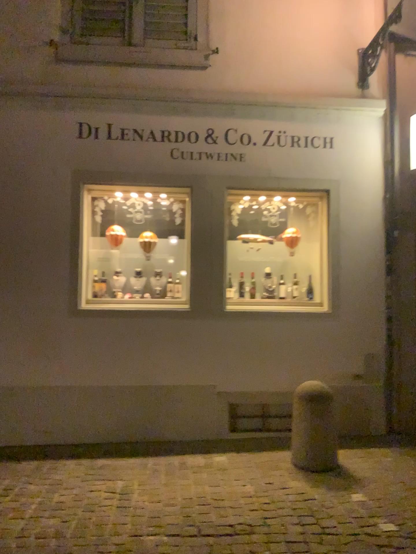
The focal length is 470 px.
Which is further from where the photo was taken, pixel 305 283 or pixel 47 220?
pixel 305 283

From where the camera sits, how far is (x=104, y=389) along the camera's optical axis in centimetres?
450

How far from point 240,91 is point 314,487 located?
3.73m

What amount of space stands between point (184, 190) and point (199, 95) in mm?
987

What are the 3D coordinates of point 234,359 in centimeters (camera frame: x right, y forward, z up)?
(27, 462, -88)

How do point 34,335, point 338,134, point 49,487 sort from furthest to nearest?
point 338,134, point 34,335, point 49,487

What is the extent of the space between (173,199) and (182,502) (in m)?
2.85

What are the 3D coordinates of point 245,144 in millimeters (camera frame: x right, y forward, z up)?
(383, 4727, 1281)

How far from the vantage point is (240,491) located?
3395 mm

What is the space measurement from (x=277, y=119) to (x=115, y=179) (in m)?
1.78

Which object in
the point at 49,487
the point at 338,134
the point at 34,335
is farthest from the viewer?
the point at 338,134

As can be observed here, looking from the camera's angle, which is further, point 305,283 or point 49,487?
point 305,283

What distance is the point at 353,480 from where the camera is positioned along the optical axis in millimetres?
3553

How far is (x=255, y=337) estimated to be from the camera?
15.3 ft

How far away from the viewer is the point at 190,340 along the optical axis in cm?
460

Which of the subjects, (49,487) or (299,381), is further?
(299,381)

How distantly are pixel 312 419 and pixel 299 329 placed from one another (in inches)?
44.3

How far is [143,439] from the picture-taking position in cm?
447

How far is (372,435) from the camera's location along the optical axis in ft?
15.1

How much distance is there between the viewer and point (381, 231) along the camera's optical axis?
4719 mm

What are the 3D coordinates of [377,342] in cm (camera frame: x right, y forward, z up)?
(171, 469, -72)

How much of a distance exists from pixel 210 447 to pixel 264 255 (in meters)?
1.95

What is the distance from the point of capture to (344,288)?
15.6ft
